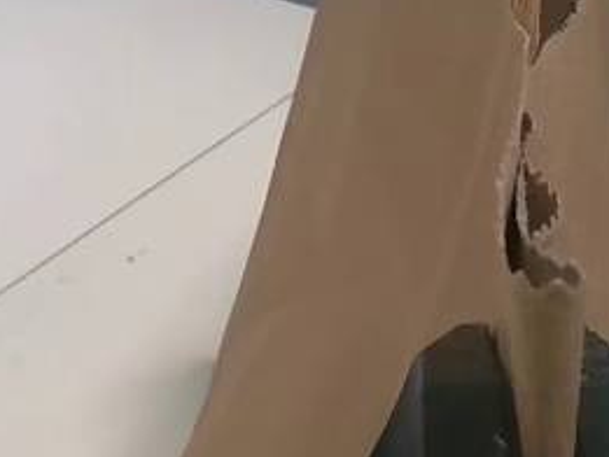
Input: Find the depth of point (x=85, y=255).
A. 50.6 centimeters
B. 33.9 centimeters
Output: B.
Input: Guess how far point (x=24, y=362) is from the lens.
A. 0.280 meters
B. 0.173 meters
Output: A.
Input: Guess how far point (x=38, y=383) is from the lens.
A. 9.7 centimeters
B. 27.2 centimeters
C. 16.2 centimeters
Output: B.
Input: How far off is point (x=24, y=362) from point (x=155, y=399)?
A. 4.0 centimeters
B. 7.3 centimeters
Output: A.
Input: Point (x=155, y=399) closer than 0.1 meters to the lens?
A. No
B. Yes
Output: A.
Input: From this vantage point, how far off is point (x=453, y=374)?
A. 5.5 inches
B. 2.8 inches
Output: B.
